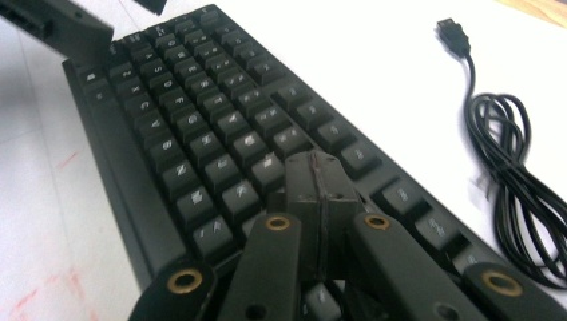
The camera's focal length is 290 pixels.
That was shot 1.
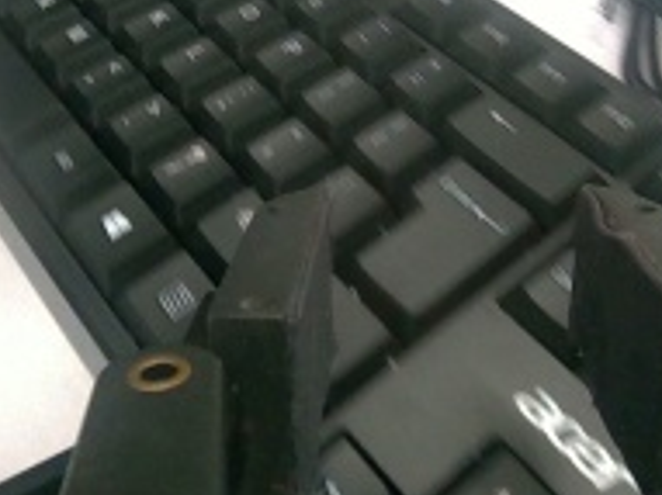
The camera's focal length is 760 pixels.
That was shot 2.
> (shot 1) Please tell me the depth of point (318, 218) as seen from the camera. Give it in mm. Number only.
78
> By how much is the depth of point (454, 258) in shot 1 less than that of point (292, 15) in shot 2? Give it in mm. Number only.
80
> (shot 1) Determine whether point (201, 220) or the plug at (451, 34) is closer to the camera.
point (201, 220)
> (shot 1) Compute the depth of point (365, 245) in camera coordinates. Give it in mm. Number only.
63
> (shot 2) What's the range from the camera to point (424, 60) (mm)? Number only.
177
